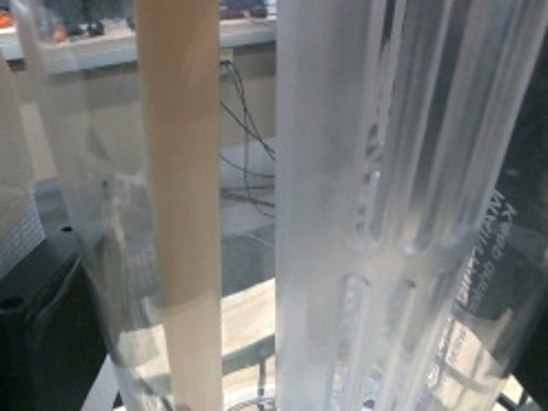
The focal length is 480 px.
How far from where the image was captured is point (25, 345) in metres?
0.065

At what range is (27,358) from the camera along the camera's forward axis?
0.216 ft

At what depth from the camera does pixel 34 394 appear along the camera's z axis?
0.067m

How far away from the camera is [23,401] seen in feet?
0.221

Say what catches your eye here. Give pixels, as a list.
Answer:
- clear bottle (409, 192)
